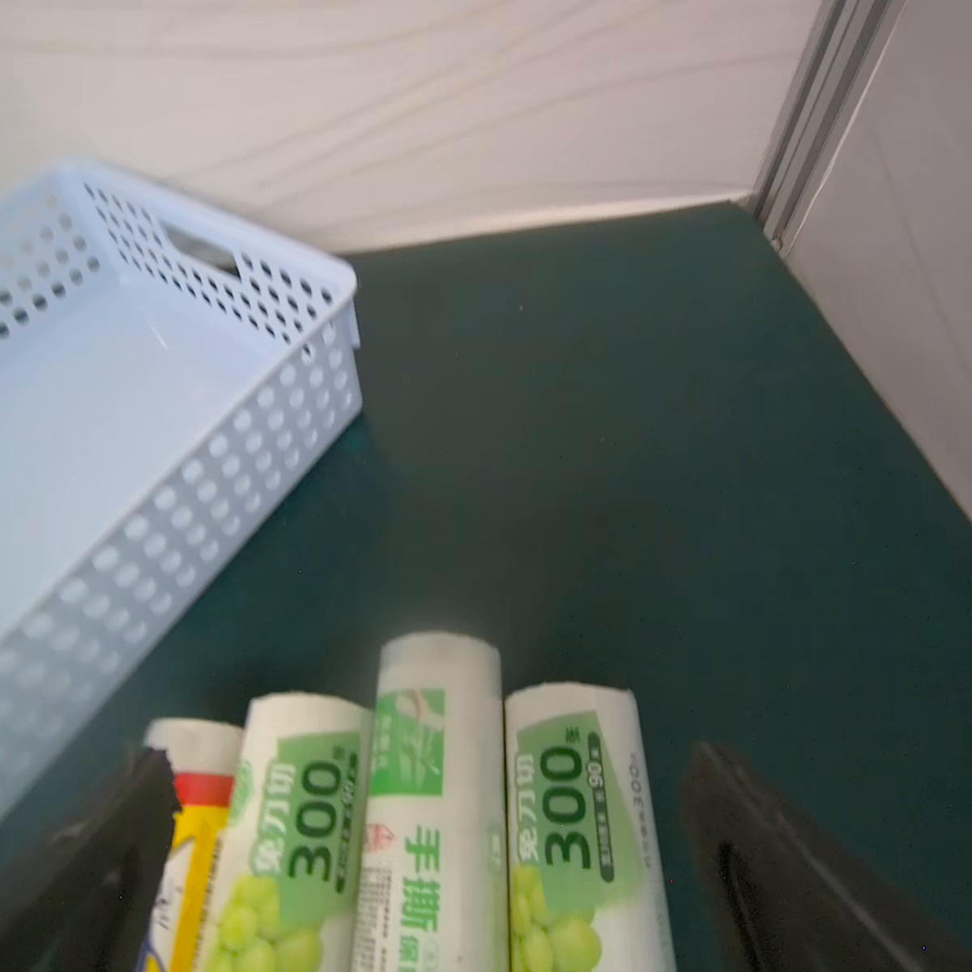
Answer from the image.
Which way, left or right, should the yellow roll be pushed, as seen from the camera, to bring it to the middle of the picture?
Right
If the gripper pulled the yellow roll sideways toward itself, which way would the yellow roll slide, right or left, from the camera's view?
Right
